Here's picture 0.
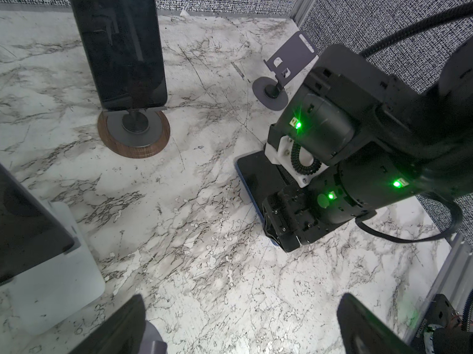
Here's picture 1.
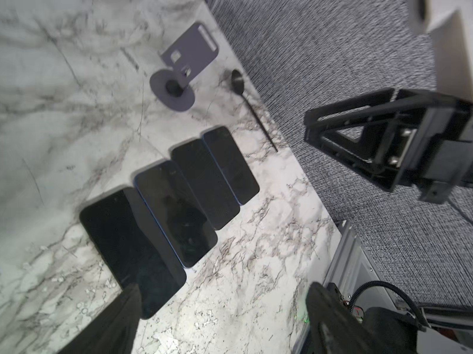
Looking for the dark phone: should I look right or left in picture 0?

left

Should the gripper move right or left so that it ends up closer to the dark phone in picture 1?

left

